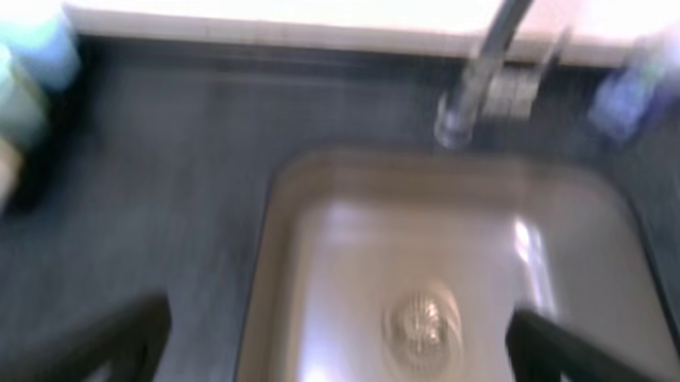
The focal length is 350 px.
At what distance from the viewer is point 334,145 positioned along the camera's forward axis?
1.389 ft

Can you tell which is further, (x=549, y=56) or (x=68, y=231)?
(x=549, y=56)

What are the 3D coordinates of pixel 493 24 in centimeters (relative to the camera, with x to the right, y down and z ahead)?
(14.2, -15.5, 31.6)

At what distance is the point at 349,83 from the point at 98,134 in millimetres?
321

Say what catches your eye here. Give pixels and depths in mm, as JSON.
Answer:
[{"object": "basin", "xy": [320, 277], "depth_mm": 361}, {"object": "curved faucet", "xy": [483, 69], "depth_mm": 353}]

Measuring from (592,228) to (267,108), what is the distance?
0.413 m

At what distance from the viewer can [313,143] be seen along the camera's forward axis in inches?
16.70

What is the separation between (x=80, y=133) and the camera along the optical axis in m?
0.424

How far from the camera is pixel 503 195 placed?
41.1 cm

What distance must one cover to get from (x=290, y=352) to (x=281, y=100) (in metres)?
0.300

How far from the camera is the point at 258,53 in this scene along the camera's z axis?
45.8 cm

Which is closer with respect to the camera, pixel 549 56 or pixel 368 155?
pixel 368 155

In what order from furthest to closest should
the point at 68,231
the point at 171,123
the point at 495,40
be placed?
1. the point at 171,123
2. the point at 68,231
3. the point at 495,40

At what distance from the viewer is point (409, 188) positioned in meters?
0.413

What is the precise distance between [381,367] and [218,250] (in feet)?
0.655

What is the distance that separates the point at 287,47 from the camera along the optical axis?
17.73 inches

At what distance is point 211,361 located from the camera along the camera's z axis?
31.7 cm

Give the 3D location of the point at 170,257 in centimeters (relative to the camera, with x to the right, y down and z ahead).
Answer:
(-17.5, 6.6, 36.1)
